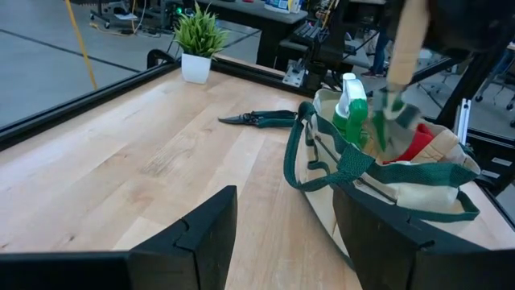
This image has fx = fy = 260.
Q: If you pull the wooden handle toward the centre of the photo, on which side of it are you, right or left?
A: Left
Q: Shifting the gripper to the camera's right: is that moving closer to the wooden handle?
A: Yes
